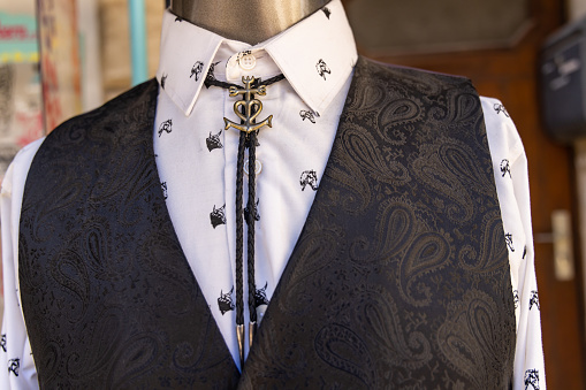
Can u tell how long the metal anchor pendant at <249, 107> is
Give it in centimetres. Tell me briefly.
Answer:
Tip to tip, the metal anchor pendant at <249, 107> measures about 3.9 centimetres.
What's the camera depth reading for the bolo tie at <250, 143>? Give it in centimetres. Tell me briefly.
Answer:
Relative to the camera, the bolo tie at <250, 143> sits at a depth of 65.3 centimetres.
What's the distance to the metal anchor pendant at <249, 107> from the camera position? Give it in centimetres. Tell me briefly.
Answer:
The metal anchor pendant at <249, 107> sits 65.7 centimetres from the camera.
